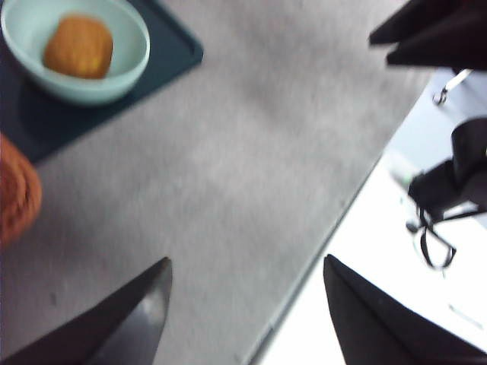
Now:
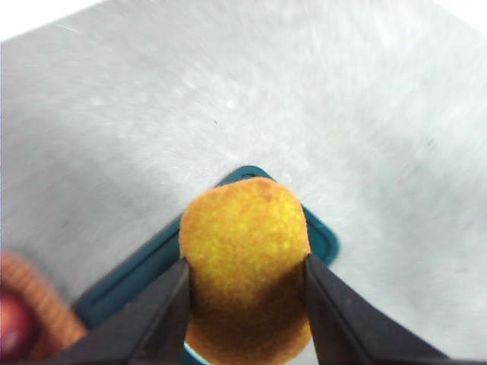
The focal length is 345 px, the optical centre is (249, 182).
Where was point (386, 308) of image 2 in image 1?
[242, 112]
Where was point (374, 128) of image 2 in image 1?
out of view
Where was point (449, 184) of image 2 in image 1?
[311, 40]
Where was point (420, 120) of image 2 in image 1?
out of view
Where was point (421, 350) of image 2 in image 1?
on the gripper
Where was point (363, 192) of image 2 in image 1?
[233, 27]
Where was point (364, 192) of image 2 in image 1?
[234, 26]
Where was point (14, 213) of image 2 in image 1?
out of view
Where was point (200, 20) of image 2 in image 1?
out of view
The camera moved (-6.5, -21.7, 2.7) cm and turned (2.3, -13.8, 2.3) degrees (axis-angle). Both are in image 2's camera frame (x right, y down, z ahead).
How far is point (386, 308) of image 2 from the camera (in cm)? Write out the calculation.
Same point in image 1: (242, 112)
Lens distortion: small
Without the rotation = (242, 112) rotated by (-2.3, 13.8, -2.3) degrees = (323, 124)
Disparity in y = 124 - 308 = -184 px
Pixels from centre = 124 - 182 = -58 px
Depth = (focal length × move down - pixels from centre × move ahead) / disparity = (345 × (-21.7) - (-58) × 2.7) / (-184) = (-7486.5 - (-156.6)) / (-184) = -7329.9 / (-184) = 39.8 cm
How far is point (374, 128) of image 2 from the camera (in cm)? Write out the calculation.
Same point in image 1: out of view, so can't triangulate
Depth by eye ≈ 52.9 cm
